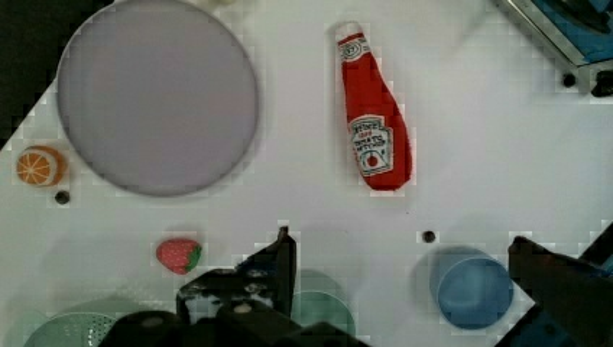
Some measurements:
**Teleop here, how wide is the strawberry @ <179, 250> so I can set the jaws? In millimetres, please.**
43 mm, roughly.

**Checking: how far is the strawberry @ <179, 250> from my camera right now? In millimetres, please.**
It's roughly 528 mm from the lens.

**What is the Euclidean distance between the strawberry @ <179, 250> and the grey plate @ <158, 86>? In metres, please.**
About 0.192 m apart.

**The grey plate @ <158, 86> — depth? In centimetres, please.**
49.1 cm.

